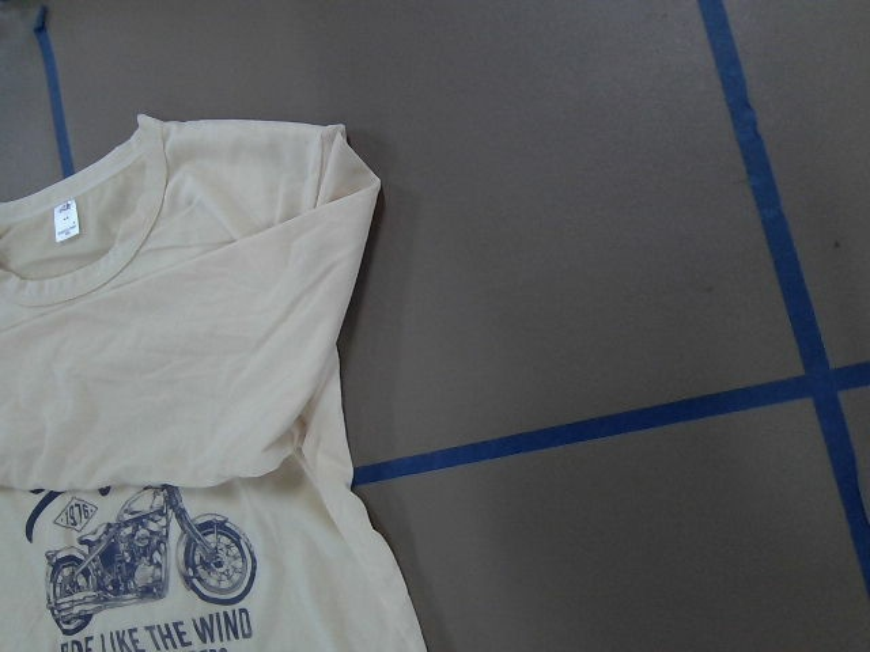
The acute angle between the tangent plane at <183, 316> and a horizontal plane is 4 degrees.
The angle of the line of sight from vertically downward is 20 degrees.
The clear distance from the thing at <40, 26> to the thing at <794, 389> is 0.285 m.
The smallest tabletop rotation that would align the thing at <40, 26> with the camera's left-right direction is 78 degrees.
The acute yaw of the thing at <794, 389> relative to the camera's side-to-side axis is 14 degrees.
